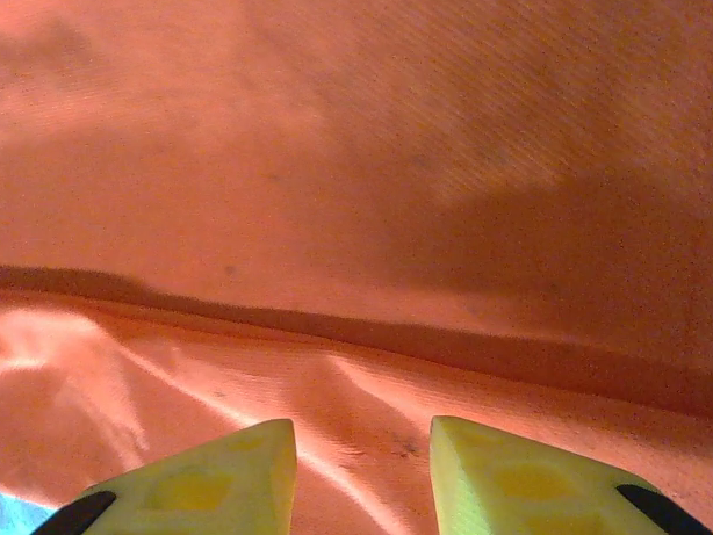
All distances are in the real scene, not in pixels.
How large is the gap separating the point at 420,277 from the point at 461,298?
12 mm

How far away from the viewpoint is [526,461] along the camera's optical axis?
7.1cm

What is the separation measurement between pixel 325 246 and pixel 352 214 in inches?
0.50

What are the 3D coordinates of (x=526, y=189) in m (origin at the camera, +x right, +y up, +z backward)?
(0.040, 0.018, -0.105)

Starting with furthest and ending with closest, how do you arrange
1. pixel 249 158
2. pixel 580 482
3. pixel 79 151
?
pixel 79 151 → pixel 249 158 → pixel 580 482

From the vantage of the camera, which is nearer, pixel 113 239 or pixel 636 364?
pixel 636 364

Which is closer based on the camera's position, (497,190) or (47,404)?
(497,190)

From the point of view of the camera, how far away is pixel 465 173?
0.359ft

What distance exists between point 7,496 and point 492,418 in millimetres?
241

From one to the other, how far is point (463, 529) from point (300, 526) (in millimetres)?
111

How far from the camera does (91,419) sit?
18.7 cm

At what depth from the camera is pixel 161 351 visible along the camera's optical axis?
156 mm

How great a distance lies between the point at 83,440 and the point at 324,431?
0.122 meters

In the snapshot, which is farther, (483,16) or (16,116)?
(16,116)

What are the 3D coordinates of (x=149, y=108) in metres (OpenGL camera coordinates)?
(-0.063, 0.048, -0.137)

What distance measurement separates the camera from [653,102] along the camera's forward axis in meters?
0.092

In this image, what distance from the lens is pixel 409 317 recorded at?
0.125m

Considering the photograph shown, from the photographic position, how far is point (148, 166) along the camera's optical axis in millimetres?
143

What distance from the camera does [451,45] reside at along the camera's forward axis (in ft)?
0.338

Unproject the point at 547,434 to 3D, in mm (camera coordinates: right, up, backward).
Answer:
(48, -42, -113)

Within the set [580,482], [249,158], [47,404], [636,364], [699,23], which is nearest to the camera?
[580,482]

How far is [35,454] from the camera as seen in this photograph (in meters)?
0.204

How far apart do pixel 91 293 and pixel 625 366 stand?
17.4 cm
